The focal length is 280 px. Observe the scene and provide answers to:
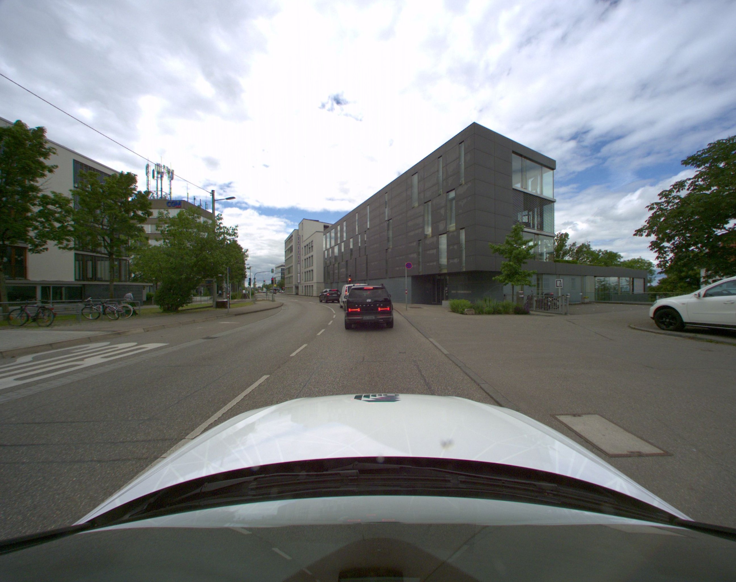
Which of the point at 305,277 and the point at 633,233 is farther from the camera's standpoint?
the point at 305,277

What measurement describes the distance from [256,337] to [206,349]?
6.36ft

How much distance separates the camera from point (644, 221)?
11338 mm

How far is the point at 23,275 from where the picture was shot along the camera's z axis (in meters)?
22.0

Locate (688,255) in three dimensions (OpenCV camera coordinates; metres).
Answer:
(12.66, -1.36, 11.06)

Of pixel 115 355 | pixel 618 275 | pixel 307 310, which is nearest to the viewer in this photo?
pixel 115 355

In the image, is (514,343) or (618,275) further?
(618,275)

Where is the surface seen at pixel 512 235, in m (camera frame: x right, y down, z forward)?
(8.48, -3.23, 16.71)

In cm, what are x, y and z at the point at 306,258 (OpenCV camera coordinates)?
(-1721, -792, 7129)

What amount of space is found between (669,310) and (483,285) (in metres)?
14.1

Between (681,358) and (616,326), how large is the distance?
5702 millimetres

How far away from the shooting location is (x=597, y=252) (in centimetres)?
7320

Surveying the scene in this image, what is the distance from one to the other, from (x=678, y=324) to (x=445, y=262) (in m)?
14.8

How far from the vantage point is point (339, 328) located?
10952mm

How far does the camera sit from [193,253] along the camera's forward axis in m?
16.2

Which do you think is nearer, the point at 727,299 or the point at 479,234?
the point at 727,299

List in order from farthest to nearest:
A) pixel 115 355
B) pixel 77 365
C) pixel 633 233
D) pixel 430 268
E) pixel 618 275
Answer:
pixel 618 275, pixel 430 268, pixel 633 233, pixel 115 355, pixel 77 365

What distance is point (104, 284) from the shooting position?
2520 cm

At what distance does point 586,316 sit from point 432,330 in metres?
11.0

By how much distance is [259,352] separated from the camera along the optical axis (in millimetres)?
6997

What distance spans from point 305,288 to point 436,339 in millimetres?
68524

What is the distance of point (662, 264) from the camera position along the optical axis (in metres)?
11.6

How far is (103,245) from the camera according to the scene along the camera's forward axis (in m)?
20.3
